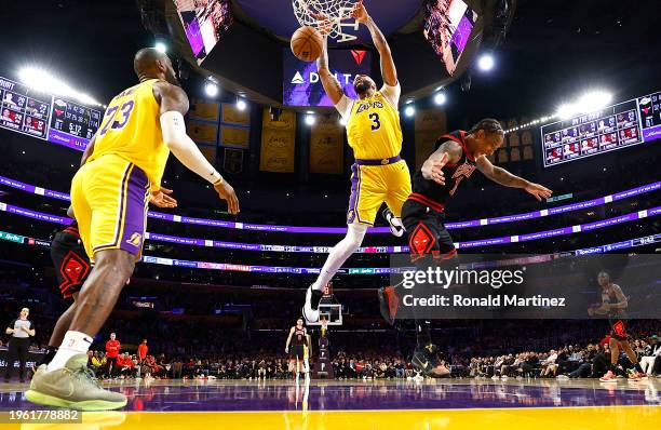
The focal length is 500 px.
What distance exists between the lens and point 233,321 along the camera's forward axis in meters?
34.0

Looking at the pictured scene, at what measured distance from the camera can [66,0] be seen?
65.0ft

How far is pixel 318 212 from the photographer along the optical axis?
123 ft

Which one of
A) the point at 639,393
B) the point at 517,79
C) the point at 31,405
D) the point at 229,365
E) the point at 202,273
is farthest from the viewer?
the point at 202,273

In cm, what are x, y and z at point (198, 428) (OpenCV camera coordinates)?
(-59, 95, 225)

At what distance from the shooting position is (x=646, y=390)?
520cm

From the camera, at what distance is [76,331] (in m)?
2.68

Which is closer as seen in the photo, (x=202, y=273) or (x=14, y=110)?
(x=14, y=110)

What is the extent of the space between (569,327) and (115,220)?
3037cm

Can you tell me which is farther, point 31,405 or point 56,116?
point 56,116

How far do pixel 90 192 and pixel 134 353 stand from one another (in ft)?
93.2

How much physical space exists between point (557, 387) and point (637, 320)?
2487 centimetres

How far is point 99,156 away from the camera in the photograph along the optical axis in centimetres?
315

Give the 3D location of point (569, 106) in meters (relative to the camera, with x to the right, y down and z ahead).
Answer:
(14.75, -6.69, 31.06)

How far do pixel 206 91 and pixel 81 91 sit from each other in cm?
798

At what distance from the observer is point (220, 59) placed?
15.1 metres

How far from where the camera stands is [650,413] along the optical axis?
2.69 meters

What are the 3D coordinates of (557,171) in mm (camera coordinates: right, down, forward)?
(15239, -2932, 33781)

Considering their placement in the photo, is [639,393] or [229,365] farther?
[229,365]

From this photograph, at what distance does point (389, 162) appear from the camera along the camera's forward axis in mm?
5398

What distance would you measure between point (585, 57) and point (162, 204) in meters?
26.9

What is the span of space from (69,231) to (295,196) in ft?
104

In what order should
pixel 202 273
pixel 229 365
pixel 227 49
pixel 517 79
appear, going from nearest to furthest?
1. pixel 227 49
2. pixel 229 365
3. pixel 517 79
4. pixel 202 273
